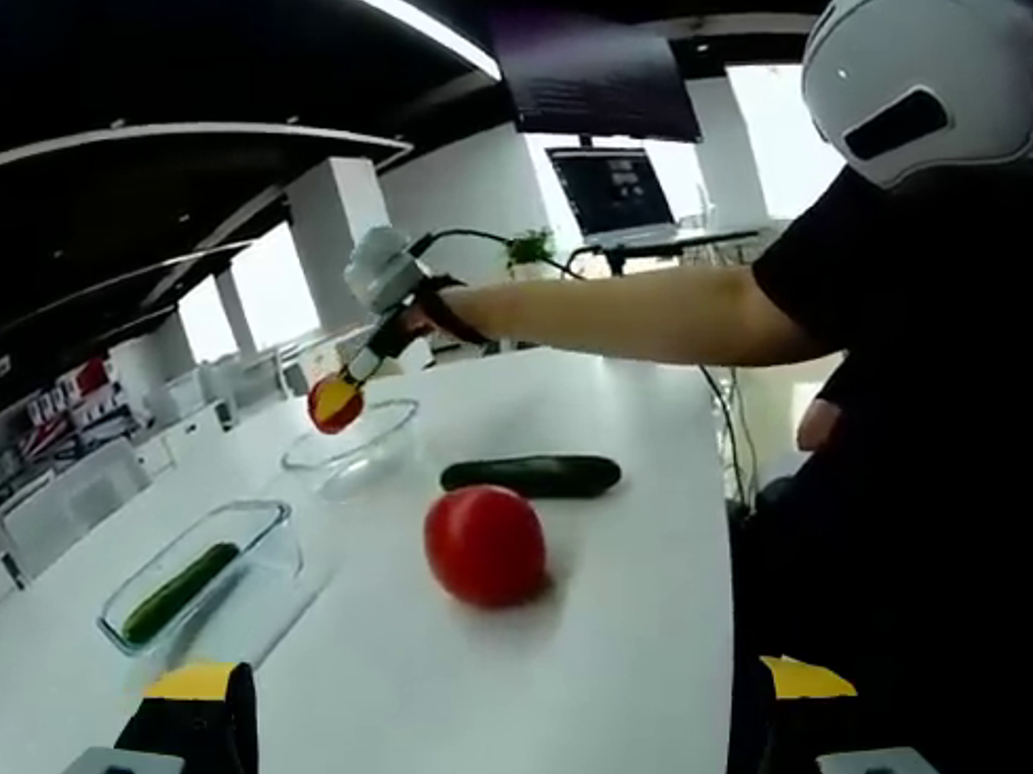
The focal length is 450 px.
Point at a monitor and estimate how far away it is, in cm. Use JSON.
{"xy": [580, 74], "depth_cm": 68.9}
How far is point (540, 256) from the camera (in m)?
2.75
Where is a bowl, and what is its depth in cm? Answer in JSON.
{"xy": [338, 465], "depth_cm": 40.9}
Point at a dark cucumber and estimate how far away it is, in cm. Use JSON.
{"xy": [566, 475], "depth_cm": 34.0}
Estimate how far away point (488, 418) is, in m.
0.57
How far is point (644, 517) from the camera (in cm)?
29.9
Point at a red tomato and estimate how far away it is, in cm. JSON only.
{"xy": [481, 532], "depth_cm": 24.0}
